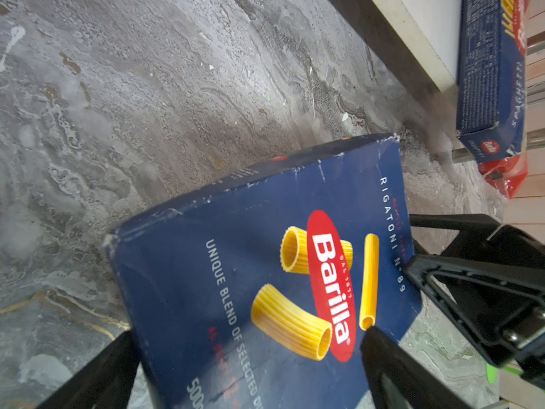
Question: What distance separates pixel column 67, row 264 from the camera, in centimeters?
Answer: 11.4 cm

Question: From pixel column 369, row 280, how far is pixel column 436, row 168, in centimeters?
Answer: 33.2 cm

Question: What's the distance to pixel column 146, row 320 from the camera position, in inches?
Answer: 2.9 in

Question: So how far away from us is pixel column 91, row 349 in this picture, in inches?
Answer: 4.6 in

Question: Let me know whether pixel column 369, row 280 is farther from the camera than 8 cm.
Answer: yes

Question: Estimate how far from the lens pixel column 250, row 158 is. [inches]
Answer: 7.5 in

